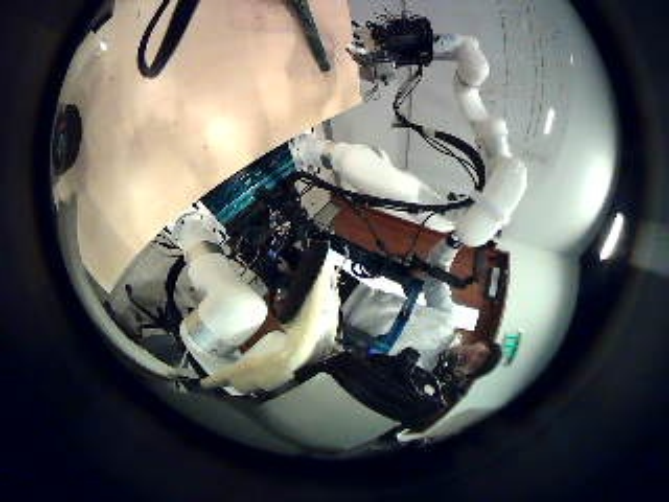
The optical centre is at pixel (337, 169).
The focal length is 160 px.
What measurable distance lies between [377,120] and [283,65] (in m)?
0.985

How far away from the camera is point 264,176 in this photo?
0.493 m

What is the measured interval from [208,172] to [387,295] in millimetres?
907

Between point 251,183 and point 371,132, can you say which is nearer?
point 251,183

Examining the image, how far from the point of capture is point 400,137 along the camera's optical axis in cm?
120.1

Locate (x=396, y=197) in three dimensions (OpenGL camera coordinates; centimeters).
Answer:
(14.2, -6.7, -36.2)

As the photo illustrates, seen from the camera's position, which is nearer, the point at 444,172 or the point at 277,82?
the point at 277,82

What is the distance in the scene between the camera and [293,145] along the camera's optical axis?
1.777ft

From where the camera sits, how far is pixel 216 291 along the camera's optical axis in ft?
0.528

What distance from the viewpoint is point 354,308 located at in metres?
0.589

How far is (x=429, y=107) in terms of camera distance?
0.939 metres

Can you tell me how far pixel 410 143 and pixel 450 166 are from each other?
0.364m

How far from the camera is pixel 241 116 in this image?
0.341 metres

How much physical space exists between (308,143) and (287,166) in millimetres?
113

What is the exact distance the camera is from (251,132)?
0.377 meters

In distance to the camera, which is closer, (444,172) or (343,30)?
(343,30)

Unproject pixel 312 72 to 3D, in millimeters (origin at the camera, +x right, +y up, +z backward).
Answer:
(-82, 328, -478)

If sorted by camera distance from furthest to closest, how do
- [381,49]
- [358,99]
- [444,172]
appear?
[444,172] > [358,99] > [381,49]

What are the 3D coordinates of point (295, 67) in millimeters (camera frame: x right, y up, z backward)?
(-125, 310, -424)

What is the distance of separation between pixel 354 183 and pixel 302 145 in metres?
0.253

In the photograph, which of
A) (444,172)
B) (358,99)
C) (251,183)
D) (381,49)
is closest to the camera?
(381,49)

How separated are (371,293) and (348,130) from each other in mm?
1284

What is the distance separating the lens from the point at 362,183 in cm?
39.3
